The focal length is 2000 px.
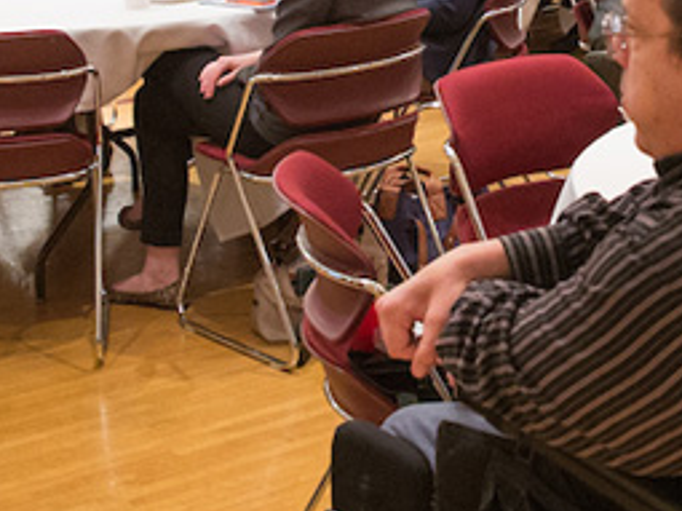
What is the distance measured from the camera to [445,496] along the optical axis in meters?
2.18

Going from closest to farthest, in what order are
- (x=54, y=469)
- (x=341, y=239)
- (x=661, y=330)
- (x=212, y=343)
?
1. (x=661, y=330)
2. (x=341, y=239)
3. (x=54, y=469)
4. (x=212, y=343)

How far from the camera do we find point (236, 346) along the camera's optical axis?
16.5ft

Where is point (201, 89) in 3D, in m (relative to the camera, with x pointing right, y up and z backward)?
(-0.35, 0.42, -5.07)

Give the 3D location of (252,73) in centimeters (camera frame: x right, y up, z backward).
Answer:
(-22, 45, -495)

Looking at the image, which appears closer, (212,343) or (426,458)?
(426,458)

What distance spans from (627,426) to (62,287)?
3.81 meters

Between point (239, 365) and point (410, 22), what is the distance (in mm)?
938

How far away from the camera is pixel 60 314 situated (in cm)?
535

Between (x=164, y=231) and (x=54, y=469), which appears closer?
(x=54, y=469)

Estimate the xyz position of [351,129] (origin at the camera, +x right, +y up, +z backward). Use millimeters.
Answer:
(28, 312, -4958)

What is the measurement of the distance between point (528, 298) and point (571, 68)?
86.9 inches

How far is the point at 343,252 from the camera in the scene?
3.35m

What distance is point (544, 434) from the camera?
198 centimetres

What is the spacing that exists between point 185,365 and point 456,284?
289 centimetres

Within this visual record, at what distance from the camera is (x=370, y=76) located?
16.1 ft

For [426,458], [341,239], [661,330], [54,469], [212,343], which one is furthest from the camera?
[212,343]

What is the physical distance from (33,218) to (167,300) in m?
0.97

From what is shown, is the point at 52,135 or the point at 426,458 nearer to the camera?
the point at 426,458

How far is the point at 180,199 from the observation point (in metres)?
5.41

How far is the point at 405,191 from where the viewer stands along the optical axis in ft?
16.9

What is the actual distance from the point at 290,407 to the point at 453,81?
96 centimetres

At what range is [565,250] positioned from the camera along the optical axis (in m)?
2.25
